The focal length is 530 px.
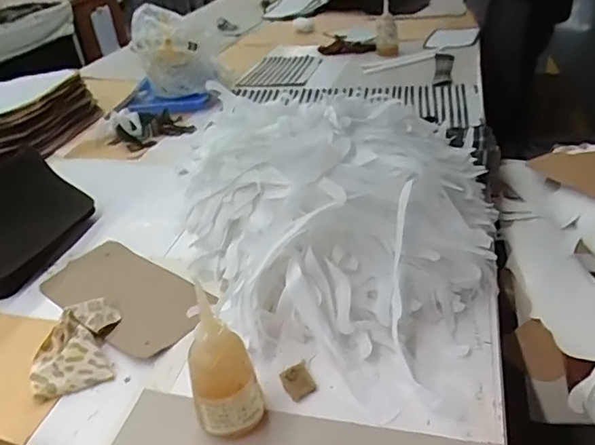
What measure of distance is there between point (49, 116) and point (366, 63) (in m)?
0.88

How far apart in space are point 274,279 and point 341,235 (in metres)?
0.10

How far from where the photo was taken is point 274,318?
0.60 metres

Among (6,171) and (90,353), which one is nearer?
(90,353)

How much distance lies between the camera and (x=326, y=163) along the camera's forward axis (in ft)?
2.14

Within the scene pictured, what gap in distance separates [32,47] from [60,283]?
2223 millimetres

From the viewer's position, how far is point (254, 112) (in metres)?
0.72

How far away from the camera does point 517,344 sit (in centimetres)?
64.3

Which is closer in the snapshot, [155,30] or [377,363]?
[377,363]

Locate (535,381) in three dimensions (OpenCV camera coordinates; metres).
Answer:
(0.283, 0.189, 0.627)

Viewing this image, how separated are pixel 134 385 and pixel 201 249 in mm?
205

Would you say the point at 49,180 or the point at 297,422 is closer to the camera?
the point at 297,422

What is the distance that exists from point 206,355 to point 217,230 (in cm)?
22.8

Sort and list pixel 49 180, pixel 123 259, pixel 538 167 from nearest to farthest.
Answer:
pixel 123 259 → pixel 49 180 → pixel 538 167

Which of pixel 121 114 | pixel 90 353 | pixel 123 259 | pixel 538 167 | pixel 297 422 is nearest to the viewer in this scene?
pixel 297 422

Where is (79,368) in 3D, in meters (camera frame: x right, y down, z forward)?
(-0.239, 0.160, 0.580)

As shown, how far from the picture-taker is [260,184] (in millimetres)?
659

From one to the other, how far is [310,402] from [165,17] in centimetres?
106.3

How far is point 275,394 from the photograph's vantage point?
0.54 metres

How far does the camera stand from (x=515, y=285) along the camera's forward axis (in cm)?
67.3

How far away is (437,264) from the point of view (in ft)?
2.02

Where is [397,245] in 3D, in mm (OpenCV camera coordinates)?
(116, 27, 614)

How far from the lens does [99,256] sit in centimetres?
76.4
